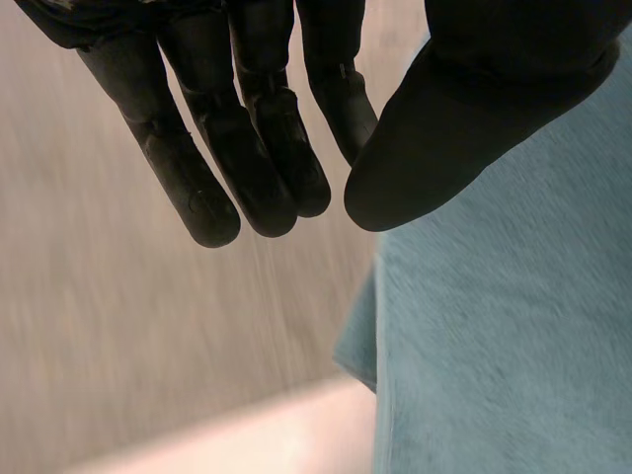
[request] Say which is nearer to the lens: pixel <274, 296> or pixel <411, 21>.
[reply] Pixel <274, 296>.
[request] Say which is nearer to the lens: pixel <62, 150> or pixel <362, 251>.
[reply] Pixel <62, 150>.
[request] How far does pixel <72, 97> lie from the point of view of this shot (cm)? Write numbers in words.
[reply] Fifty-one centimetres.
[request] What's the camera's distance to pixel <28, 39> (cm)? Write numbers in words.
[reply] Forty-nine centimetres.
[request] Estimate the distance from the camera to pixel <285, 243>. (Unit: cm) Write numbers in words.
[reply] Sixty-one centimetres.
